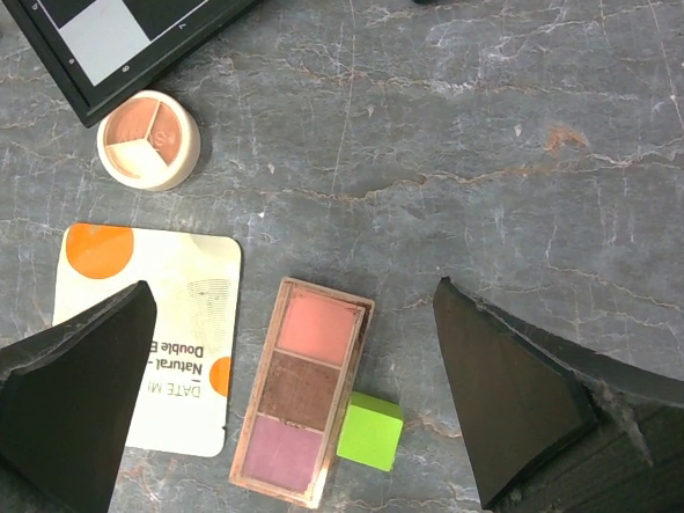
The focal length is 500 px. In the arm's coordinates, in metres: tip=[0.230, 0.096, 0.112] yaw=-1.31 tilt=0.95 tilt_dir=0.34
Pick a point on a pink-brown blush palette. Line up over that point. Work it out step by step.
Pink-brown blush palette: pixel (320, 321)
Spot straight below the gripper: (317, 283)
Error right in the picture ≈ 0.001 m
Error up in the picture ≈ -0.019 m
Picture right, in the arm's axes = (cos(yaw), sin(yaw)) = (cos(-1.31), sin(-1.31)) = (0.258, -0.966)
Picture up, in the arm's axes = (-sin(yaw), cos(yaw)) = (0.966, 0.258)
Move = error right × picture right + error up × picture up = 0.001 × (0.258, -0.966) + (-0.019) × (0.966, 0.258) = (-0.018, -0.006) m
New position = tip + move = (0.230, 0.096) + (-0.018, -0.006) = (0.212, 0.090) m
Length of the move = √((-0.018)² + (-0.006)²) = 0.019 m
Lined up before moving (within 0.02 m)? 0.019 < 0.02, so yes
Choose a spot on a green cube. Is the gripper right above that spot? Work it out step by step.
Green cube: pixel (374, 417)
Spot straight below the gripper: (317, 283)
Error right in the picture ≈ 0.026 m
Error up in the picture ≈ -0.060 m
Picture right, in the arm's axes = (cos(yaw), sin(yaw)) = (cos(-1.31), sin(-1.31)) = (0.258, -0.966)
Picture up, in the arm's axes = (-sin(yaw), cos(yaw)) = (0.966, 0.258)
Move = error right × picture right + error up × picture up = 0.026 × (0.258, -0.966) + (-0.060) × (0.966, 0.258) = (-0.051, -0.041) m
New position = tip + move = (0.230, 0.096) + (-0.051, -0.041) = (0.179, 0.055) m
Length of the move = √((-0.051)² + (-0.041)²) = 0.065 m
Lined up (within 0.02 m)? 0.065 ≥ 0.02, so no
